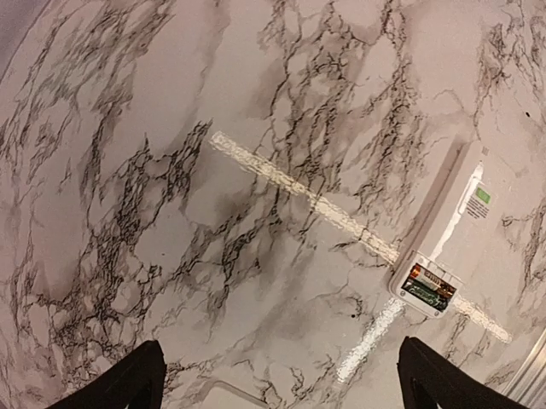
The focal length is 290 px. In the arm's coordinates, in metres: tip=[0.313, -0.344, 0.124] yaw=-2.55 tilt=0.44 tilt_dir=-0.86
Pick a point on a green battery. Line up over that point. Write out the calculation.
Green battery: at (412, 285)
Where the gripper would land: (290, 284)
Error right in the image ≈ 0.090 m
Error up in the image ≈ -0.001 m
Image right, in the arm's axes = (cos(yaw), sin(yaw)) = (cos(-2.55), sin(-2.55)) = (-0.830, -0.558)
Image up, in the arm's axes = (-sin(yaw), cos(yaw)) = (0.558, -0.830)
Move = error right · image right + error up · image up = 0.090 · (-0.830, -0.558) + (-0.001) · (0.558, -0.830) = (-0.075, -0.049) m
Target = tip + move = (0.313, -0.344) + (-0.075, -0.049) = (0.238, -0.393) m
Distance to move = √((-0.075)² + (-0.049)²) = 0.090 m
Lined up already (within 0.02 m)? 0.090 ≥ 0.02, so no
